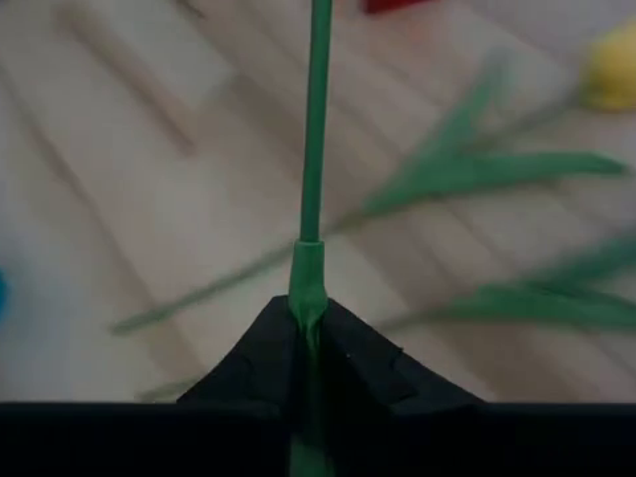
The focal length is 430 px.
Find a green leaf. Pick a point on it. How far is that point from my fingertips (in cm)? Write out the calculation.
Where the fingertips would meet: at (306, 314), depth ≈ 10.9 cm
Green leaf: at (504, 304), depth ≈ 20.1 cm
Ahead = object depth - fingertip depth = 20.1 - 10.9 = 9.2 cm
Right of the fingertips ≈ 10.1 cm
Down from the fingertips ≈ 1.1 cm
Distance = √(ahead² + right² + down²) = √(9.2² + 10.1² + 1.1²) = 13.7 cm
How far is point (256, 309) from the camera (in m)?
0.244
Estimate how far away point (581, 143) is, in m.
0.213
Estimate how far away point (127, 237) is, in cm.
28.1
